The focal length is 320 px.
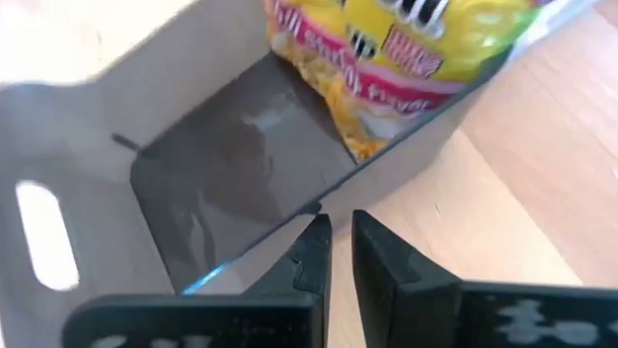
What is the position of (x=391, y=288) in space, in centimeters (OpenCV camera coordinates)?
(1.7, 2.3, 6.6)

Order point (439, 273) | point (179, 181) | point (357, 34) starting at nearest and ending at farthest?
point (439, 273)
point (357, 34)
point (179, 181)

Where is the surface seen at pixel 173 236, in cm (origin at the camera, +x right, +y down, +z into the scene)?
(-7.5, 3.5, 17.7)

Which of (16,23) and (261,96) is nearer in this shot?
(261,96)

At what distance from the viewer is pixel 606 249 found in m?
0.14

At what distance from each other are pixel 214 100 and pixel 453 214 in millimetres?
148

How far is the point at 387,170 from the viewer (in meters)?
0.17

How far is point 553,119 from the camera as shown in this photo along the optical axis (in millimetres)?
157

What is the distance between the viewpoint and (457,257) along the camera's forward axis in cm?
15.0

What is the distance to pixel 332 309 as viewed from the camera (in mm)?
157

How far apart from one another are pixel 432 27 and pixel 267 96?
0.11 m

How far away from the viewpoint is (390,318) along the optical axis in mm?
67

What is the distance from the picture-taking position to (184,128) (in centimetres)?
19.5

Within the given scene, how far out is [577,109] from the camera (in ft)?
0.51

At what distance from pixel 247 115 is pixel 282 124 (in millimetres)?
23

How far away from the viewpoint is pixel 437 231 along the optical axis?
0.510 ft

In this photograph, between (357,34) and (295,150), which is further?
(295,150)

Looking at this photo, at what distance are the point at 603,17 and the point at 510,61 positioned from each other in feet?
0.16

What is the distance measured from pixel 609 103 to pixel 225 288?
213 mm

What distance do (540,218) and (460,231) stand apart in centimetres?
3.5

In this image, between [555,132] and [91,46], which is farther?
[91,46]

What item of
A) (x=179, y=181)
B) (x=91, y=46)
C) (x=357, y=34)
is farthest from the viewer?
(x=91, y=46)

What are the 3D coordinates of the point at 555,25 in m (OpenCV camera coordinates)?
(0.128, -0.077, 0.167)
